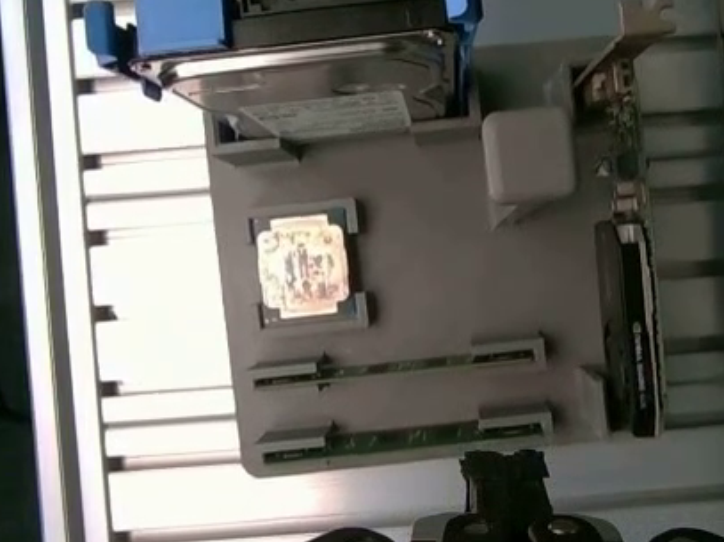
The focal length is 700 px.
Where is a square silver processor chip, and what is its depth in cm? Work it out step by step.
Position in the image: (303, 258)
Edge pixels: (298, 217), (307, 315)
Apparent size = √((307 − 298)² + (315 − 217)²) = 98 px
True size ≈ 4.8 cm
Distance = focal length × true size / apparent size = 700 × 4.8 / 98 = 34.3 cm
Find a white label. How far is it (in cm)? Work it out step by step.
Position in the image: (374, 111)
Edge pixels: (262, 125), (407, 109)
Apparent size = √((407 − 262)² + (125 − 109)²) = 146 px
True size ≈ 6.2 cm
Distance = focal length × true size / apparent size = 700 × 6.2 / 146 = 29.7 cm
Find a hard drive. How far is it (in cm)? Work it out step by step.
Position in the image: (335, 61)
Edge pixels: (125, 72), (471, 46)
Apparent size = √((471 − 125)² + (72 − 46)²) = 347 px
True size ≈ 11.2 cm
Distance = focal length × true size / apparent size = 700 × 11.2 / 347 = 22.6 cm
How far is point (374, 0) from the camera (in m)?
0.212
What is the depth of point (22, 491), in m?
1.149
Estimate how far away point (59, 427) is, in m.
0.366
